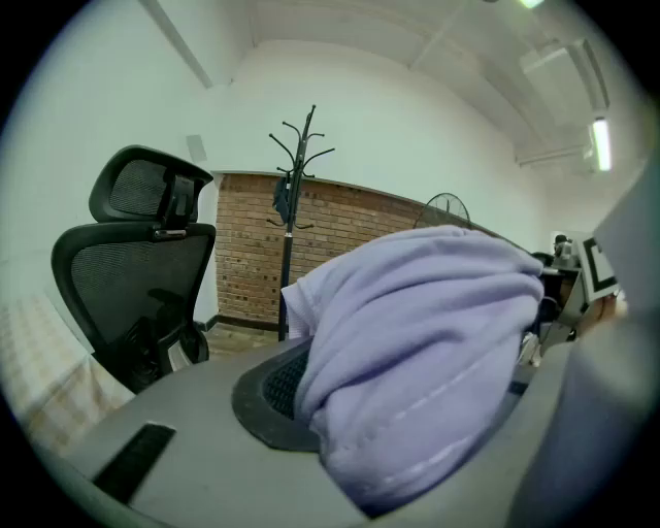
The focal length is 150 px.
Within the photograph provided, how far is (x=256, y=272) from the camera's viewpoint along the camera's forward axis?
1.30 meters

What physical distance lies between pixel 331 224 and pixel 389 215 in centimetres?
53.5

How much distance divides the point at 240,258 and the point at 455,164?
7.284 ft

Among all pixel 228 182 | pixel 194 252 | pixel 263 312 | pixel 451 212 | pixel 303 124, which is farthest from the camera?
pixel 263 312

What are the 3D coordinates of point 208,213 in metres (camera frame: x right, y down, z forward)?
(-1.032, -0.402, 1.068)

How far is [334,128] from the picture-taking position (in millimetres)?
993

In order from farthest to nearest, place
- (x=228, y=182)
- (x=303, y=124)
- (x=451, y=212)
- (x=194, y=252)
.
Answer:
(x=228, y=182) > (x=303, y=124) > (x=451, y=212) > (x=194, y=252)

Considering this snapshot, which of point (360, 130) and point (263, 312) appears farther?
point (263, 312)

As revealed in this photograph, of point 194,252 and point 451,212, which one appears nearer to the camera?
point 194,252

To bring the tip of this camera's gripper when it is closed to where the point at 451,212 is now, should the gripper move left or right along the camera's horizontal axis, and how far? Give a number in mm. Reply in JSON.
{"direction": "right", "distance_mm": 778}

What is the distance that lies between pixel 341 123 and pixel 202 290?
1.80m

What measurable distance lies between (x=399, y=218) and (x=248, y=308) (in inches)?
65.66

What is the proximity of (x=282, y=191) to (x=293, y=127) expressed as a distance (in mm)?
429

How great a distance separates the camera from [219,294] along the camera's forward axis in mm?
1292

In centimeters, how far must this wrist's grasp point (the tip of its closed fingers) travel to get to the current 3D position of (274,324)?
149.8

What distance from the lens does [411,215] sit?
1.36 m

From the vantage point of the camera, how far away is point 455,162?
1.14 metres

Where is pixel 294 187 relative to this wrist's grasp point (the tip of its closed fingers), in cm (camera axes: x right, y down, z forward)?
(-22.2, -47.5, 70.1)

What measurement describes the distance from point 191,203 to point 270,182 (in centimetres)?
95.7

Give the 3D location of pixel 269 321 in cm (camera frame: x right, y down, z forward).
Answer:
(-61.2, 57.7, 140.0)

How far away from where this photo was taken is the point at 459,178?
1179 mm

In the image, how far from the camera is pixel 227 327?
1.29 metres

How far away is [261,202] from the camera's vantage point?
119.3 centimetres

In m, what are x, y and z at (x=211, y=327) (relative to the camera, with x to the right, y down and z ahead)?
(-1.166, 0.633, 1.219)

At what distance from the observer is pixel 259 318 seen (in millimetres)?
1382

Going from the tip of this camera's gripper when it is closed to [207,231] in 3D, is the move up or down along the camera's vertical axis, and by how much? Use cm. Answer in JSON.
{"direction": "up", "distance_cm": 15.8}
